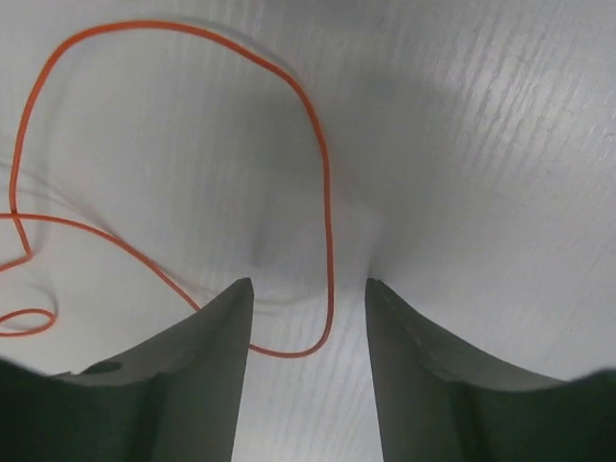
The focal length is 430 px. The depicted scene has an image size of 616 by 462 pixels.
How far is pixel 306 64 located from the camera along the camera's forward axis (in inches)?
5.27

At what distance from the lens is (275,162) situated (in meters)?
0.147

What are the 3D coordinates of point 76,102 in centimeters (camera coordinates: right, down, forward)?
(-8.0, -4.4, 14.8)

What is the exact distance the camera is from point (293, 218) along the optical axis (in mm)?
154

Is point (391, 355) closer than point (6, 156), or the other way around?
point (391, 355)

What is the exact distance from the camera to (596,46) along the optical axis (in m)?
0.122

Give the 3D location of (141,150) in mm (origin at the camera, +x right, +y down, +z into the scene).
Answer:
(-59, -28, 151)

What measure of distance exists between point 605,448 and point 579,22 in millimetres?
127

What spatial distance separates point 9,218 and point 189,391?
0.453ft

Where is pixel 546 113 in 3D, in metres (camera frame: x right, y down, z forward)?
(0.073, -0.036, 0.130)

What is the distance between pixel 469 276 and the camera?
0.503 feet

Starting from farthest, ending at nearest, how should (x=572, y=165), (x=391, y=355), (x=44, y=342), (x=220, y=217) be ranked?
(x=44, y=342), (x=220, y=217), (x=572, y=165), (x=391, y=355)

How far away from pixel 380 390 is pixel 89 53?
0.140 metres

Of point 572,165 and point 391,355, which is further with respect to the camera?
point 572,165

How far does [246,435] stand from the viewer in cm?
20.0

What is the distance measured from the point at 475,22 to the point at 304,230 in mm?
84

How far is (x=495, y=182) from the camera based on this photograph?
140mm

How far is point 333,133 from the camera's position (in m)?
0.141

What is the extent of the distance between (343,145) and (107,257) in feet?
0.342

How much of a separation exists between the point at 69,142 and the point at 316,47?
0.095 m

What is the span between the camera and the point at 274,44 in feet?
0.436

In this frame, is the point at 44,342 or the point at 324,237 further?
the point at 44,342

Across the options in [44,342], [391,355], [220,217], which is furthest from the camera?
[44,342]
